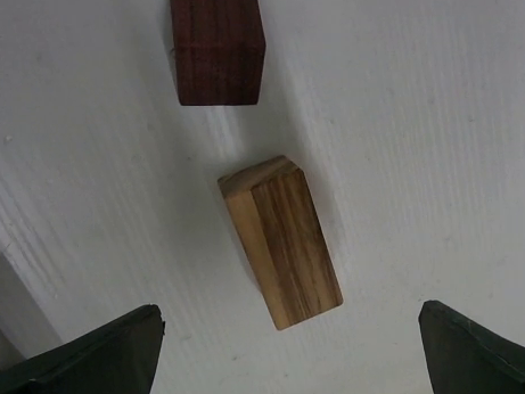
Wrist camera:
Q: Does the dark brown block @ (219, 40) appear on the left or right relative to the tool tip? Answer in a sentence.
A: To bring the tool in line with the dark brown block @ (219, 40), nudge it left.
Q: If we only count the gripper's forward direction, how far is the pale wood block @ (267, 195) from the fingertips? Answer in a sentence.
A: The forward offset of the pale wood block @ (267, 195) from the gripper's fingertips along the tool axis is 3.7 centimeters.
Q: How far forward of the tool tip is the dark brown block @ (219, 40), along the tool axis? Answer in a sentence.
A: Along the gripper's pointing direction, the dark brown block @ (219, 40) lies ahead of the fingertips by 6.5 centimeters.
